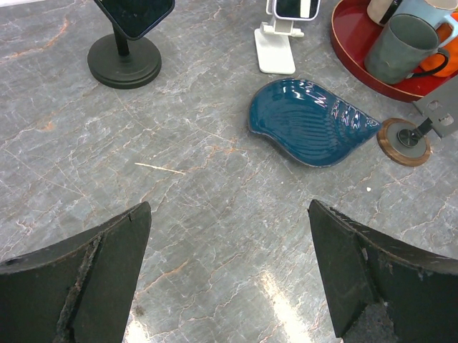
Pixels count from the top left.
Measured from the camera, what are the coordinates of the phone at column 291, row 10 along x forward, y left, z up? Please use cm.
44.0, -9.3, 25.7

